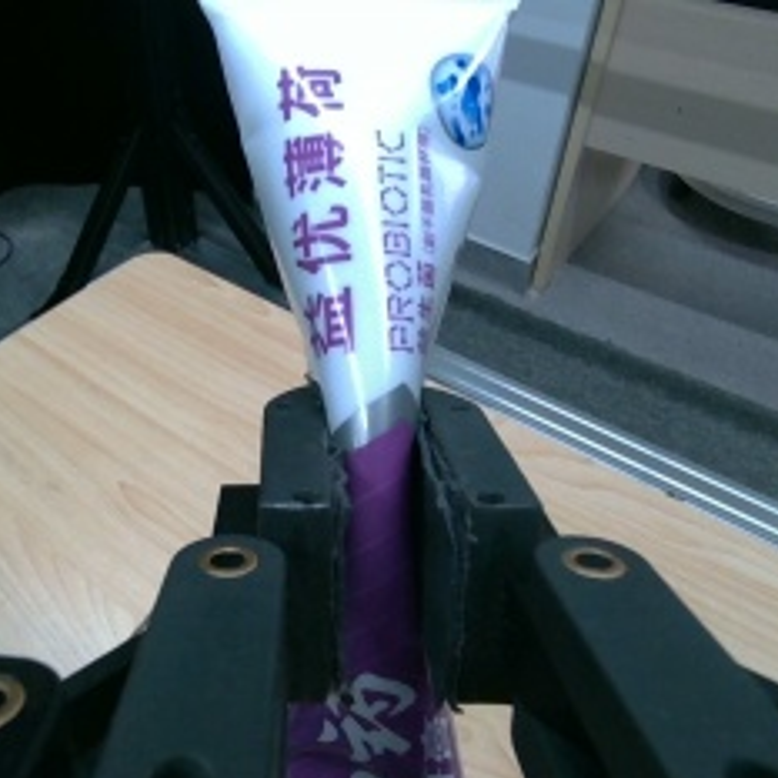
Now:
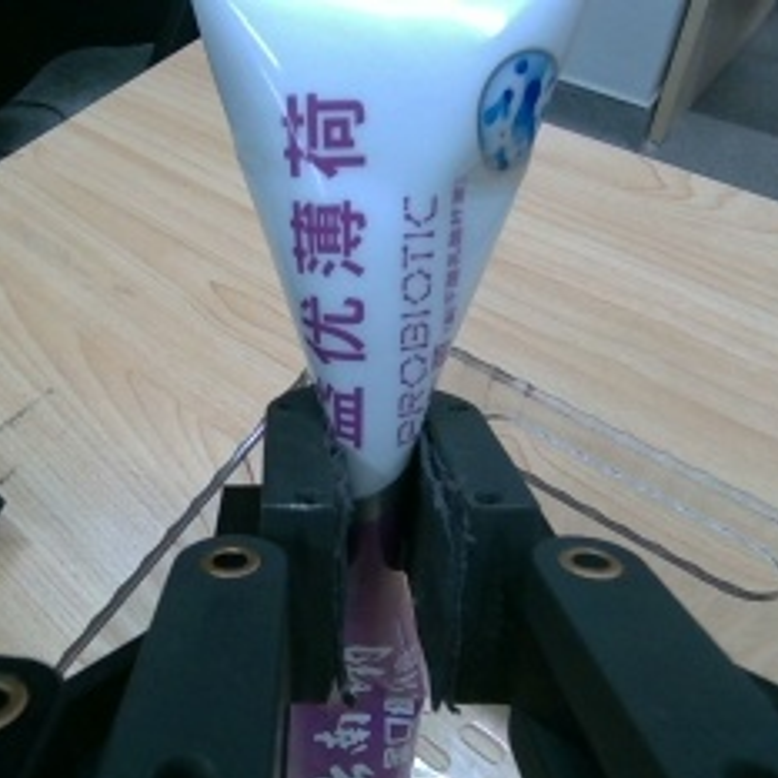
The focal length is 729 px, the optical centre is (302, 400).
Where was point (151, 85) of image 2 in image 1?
[84, 304]
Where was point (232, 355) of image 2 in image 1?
[131, 543]
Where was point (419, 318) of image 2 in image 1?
moved
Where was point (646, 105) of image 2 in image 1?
[527, 259]
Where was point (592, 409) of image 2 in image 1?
hidden
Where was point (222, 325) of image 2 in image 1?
[125, 518]
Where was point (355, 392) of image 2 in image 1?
moved
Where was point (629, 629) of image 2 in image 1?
on the gripper
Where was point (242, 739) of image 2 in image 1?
on the gripper
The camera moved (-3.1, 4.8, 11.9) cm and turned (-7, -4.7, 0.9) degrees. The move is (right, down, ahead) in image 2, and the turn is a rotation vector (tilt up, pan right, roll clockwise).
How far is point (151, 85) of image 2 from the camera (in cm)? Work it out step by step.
In image 1: (84, 304)
Lens distortion: small
Without the rotation = (84, 304) rotated by (7, 4.7, -0.9) degrees = (141, 217)
Shift in y = 217 − 85 = 132 px
Pixels from centre = 217 − 400 = -183 px
Depth = (focal length × move down − pixels from centre × move ahead) / shift = (729 × 4.8 − (-183) × 11.9) / 132 = (3499.2 − (-2177.7)) / 132 = 5676.9 / 132 = 43.0 cm
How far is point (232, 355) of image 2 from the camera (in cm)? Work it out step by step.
In image 1: (131, 543)
Lens distortion: small
Without the rotation = (131, 543) rotated by (7, 4.7, -0.9) degrees = (197, 453)
Shift in y = 453 − 355 = 98 px
Pixels from centre = 453 − 400 = 53 px
Depth = (focal length × move down − pixels from centre × move ahead) / shift = (729 × 4.8 − 53 × 11.9) / 98 = (3499.2 − 630.7) / 98 = 2868.5 / 98 = 29.3 cm
